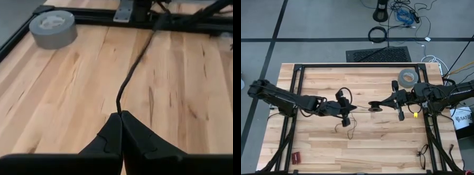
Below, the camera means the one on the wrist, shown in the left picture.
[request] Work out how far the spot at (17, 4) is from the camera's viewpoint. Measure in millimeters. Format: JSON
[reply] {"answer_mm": 2269}
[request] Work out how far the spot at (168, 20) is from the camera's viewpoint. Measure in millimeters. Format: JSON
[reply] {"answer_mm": 532}
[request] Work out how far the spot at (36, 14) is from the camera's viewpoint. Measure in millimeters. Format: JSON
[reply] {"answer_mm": 582}
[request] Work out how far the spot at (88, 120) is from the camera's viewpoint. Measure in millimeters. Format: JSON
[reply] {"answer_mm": 346}
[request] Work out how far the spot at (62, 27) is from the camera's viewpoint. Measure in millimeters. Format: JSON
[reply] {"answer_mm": 475}
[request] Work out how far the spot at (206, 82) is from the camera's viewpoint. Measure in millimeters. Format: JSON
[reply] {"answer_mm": 408}
